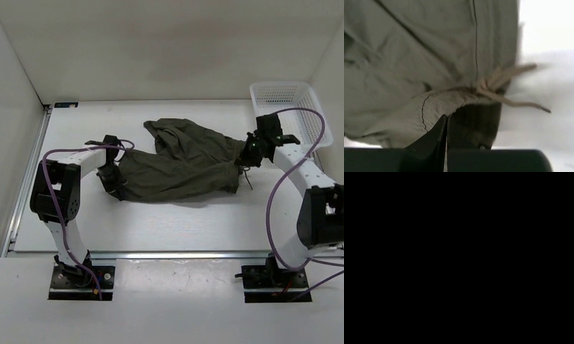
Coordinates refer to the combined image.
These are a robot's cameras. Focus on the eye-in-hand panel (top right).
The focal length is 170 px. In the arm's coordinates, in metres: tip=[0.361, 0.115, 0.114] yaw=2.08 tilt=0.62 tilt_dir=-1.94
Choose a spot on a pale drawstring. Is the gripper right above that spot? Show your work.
Pale drawstring: at (511, 102)
Going straight down, the gripper lands at: (480, 85)
Offset right in the picture ≈ 0.041 m
Offset up in the picture ≈ -0.021 m
Picture right, in the arm's axes = (cos(yaw), sin(yaw)) = (cos(2.08), sin(2.08)) = (-0.487, 0.873)
Picture up, in the arm's axes = (-sin(yaw), cos(yaw)) = (-0.873, -0.487)
Move = offset right × picture right + offset up × picture up = 0.041 × (-0.487, 0.873) + (-0.021) × (-0.873, -0.487) = (-0.002, 0.046) m
New position = tip + move = (0.361, 0.115) + (-0.002, 0.046) = (0.359, 0.161) m
Length of the move = √((-0.002)² + 0.046²) = 0.046 m
Lined up (within 0.02 m)? 0.046 ≥ 0.02, so no
